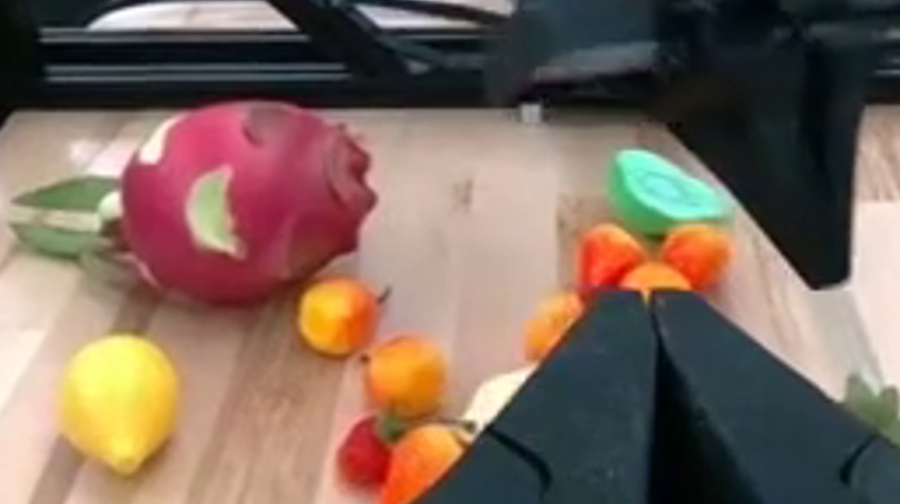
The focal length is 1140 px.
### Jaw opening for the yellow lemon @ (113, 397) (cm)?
About 4.0 cm.

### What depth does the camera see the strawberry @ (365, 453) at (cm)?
About 41.0 cm.

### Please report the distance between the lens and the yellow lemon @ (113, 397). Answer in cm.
About 40.7 cm.

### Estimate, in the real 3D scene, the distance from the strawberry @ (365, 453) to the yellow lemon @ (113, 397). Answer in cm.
About 9.2 cm.

